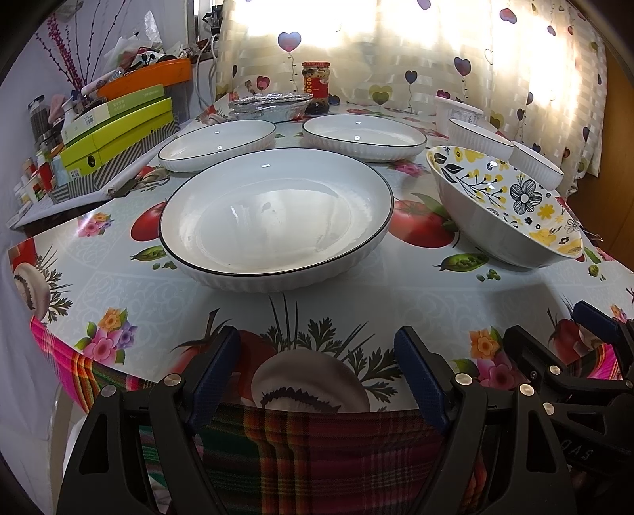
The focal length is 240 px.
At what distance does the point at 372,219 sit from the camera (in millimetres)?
171

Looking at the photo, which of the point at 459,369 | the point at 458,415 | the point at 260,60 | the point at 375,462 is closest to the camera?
the point at 458,415

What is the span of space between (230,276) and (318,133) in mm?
297

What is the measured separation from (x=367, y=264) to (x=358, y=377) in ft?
0.252

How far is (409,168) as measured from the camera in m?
0.272

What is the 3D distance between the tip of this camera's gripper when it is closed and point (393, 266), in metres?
0.069

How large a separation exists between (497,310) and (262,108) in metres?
0.455

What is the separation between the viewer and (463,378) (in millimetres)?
68

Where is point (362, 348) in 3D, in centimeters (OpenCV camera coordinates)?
(2.4, 4.3, 11.9)

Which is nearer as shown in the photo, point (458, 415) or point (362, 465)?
point (458, 415)

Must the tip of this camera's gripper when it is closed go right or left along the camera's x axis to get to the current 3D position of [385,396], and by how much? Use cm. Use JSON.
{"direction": "right", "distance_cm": 3.4}

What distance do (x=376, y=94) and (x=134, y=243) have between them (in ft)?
2.353

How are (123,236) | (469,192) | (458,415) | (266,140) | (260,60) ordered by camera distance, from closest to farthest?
1. (458,415)
2. (123,236)
3. (469,192)
4. (266,140)
5. (260,60)

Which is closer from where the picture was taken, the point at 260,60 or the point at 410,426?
the point at 410,426

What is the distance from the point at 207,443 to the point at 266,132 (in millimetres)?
364

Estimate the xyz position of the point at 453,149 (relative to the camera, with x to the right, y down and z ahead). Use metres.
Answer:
(0.151, -0.128, 0.213)

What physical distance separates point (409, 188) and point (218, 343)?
0.230 m

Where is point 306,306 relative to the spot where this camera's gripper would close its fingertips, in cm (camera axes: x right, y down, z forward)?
(-0.5, -1.2, 0.7)

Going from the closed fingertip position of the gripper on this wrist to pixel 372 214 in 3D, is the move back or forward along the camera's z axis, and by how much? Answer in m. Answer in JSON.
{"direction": "forward", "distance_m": 0.043}

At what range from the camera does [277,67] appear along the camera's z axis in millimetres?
514

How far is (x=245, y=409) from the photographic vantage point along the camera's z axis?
0.097 m

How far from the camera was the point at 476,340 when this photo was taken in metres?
0.117

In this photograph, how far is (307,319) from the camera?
0.132 m

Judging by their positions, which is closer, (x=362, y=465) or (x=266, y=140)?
(x=362, y=465)

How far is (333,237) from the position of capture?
6.78 inches

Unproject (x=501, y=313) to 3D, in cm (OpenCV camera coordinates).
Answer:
(12.7, 3.2, 12.8)

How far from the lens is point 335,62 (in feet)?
1.641
